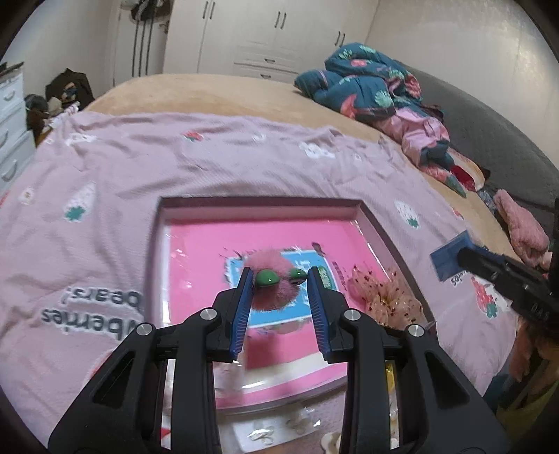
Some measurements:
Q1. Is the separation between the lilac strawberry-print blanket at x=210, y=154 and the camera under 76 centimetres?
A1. yes

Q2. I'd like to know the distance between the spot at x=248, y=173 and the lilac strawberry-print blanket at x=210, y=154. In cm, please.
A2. 8.5 centimetres

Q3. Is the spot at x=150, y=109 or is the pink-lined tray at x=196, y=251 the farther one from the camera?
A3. the spot at x=150, y=109

